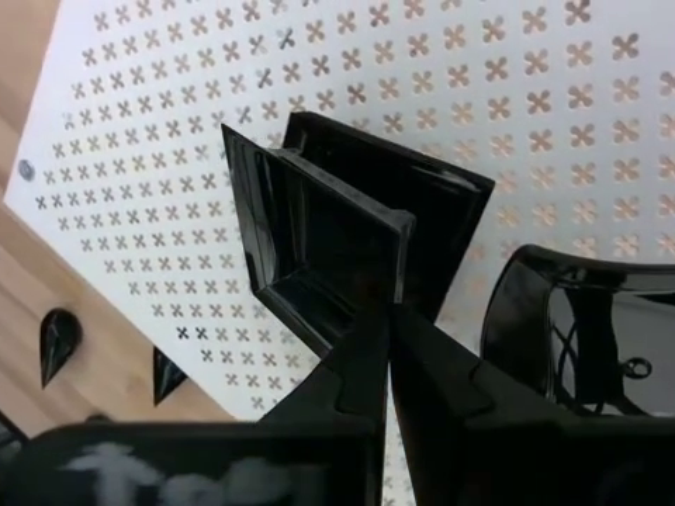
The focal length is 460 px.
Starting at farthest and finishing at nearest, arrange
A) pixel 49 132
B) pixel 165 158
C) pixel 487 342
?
pixel 49 132 → pixel 165 158 → pixel 487 342

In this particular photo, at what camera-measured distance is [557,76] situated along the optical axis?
12.8 cm

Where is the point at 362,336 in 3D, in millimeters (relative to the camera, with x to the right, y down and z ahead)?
(5, 16, 86)

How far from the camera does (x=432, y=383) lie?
70mm

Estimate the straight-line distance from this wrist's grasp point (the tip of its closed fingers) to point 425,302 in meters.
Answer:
0.035

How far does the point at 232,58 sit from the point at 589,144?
0.405ft

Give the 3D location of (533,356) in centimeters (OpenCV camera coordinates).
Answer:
(6.5, 3.4, 15.0)

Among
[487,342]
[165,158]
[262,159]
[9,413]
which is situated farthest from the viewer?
[9,413]

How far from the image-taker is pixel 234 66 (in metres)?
0.167

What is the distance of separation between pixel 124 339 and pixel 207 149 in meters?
0.354

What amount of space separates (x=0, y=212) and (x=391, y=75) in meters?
0.503

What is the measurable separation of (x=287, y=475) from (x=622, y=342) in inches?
5.40

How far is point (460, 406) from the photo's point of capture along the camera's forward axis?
0.061m

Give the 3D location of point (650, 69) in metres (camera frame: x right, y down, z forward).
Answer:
(0.085, -0.050, 0.119)

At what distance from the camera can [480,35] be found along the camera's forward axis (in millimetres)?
133

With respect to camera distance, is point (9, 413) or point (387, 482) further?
point (9, 413)

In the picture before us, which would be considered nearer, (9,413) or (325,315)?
(325,315)

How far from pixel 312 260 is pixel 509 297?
6.8cm

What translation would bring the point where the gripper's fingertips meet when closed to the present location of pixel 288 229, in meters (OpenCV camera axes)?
(-0.029, -0.024, 0.027)

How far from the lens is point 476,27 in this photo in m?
0.133

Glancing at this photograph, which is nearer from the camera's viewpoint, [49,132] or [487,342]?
[487,342]

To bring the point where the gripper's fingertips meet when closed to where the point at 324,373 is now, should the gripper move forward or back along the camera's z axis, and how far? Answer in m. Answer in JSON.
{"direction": "back", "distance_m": 0.038}

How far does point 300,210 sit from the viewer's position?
12.9cm

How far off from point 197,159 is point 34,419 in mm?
555

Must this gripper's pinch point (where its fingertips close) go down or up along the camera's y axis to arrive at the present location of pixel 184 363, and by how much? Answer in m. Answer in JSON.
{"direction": "down", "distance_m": 0.035}

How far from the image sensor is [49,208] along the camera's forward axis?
0.227m

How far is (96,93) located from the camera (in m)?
0.196
